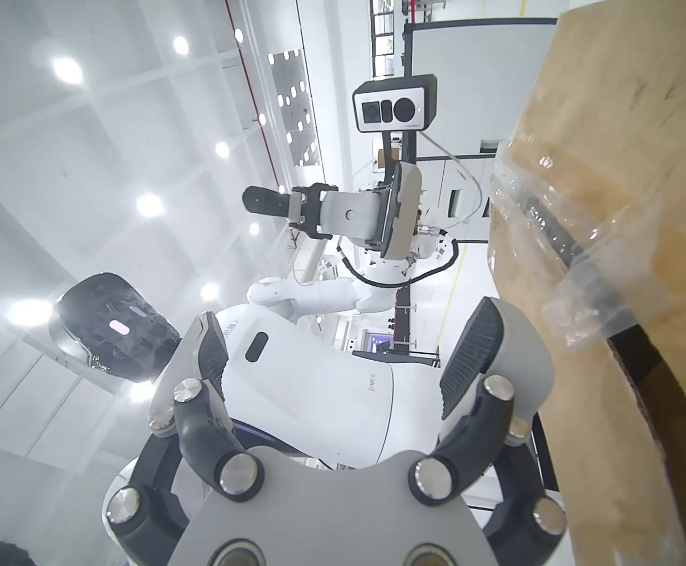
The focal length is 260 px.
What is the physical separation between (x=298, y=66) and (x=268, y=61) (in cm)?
58.8

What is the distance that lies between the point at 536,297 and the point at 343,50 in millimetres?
5842

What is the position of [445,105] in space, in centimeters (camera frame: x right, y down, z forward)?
(32.0, -55.1, 76.0)

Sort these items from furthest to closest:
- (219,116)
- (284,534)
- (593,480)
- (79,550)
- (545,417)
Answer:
(219,116)
(79,550)
(545,417)
(593,480)
(284,534)

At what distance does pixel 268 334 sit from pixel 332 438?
0.209m

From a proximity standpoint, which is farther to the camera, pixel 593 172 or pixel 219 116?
pixel 219 116

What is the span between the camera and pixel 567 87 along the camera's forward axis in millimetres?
171

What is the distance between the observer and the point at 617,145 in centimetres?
12.7

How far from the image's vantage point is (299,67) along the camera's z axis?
15.270 ft

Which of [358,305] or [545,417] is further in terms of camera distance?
[358,305]

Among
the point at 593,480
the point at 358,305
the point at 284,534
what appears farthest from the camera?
the point at 358,305

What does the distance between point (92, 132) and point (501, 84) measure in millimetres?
3843

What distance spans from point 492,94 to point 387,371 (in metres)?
0.839

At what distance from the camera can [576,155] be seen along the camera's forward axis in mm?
161

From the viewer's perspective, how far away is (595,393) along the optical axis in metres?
0.142

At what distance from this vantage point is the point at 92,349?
0.458 meters

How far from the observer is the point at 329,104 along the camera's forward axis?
16.404 ft

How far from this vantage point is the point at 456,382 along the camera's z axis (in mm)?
89

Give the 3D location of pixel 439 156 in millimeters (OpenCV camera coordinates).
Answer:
(327, -428, 842)

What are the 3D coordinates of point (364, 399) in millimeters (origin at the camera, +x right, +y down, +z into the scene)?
(42, 198, 457)

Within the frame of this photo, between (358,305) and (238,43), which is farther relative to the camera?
(238,43)

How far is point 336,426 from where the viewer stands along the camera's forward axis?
0.435 metres

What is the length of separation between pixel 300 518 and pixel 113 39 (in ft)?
15.026
